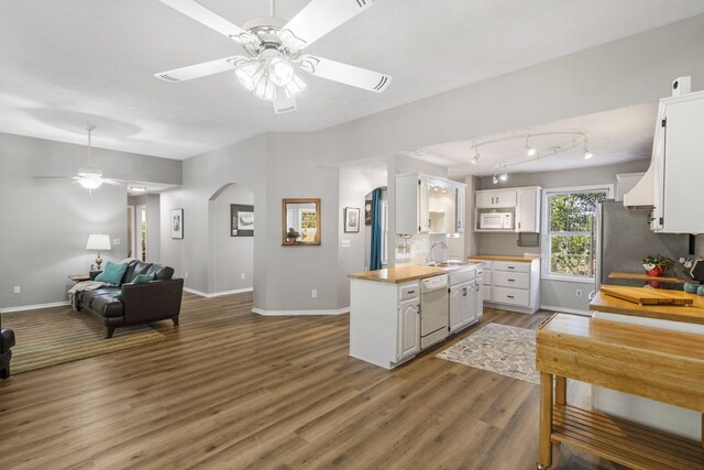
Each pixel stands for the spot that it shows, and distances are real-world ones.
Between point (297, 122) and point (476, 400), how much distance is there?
4129 millimetres

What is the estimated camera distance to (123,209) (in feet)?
22.5

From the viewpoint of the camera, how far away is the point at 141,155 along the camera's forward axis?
6902 millimetres

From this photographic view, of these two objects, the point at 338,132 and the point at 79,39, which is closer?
the point at 79,39

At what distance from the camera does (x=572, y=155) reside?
4758 millimetres

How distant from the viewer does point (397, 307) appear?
329 centimetres

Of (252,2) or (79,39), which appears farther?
(79,39)

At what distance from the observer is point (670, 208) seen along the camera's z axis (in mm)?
2059

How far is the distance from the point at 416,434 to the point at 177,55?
12.0 ft

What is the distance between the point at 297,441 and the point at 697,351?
2244 millimetres

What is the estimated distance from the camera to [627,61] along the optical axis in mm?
2740

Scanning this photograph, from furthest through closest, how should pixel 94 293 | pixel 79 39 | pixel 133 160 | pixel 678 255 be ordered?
pixel 133 160 > pixel 94 293 > pixel 678 255 > pixel 79 39

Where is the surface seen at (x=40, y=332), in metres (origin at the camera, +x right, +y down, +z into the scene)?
(-4.10, 1.29, 4.39)

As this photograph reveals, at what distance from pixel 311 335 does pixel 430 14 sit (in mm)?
3678

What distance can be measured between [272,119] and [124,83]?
5.77 ft

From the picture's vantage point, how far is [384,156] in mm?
4555

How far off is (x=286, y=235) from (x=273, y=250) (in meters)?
0.32

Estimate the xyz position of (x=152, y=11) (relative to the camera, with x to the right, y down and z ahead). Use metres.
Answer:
(-1.44, -1.61, 2.40)

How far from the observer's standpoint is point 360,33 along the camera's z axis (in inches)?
105

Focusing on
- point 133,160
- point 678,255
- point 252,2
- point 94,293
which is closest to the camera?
point 252,2

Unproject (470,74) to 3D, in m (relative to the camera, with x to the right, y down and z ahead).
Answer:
(1.19, -1.62, 3.36)

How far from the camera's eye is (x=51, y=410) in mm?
2564

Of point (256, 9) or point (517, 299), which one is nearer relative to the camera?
point (256, 9)
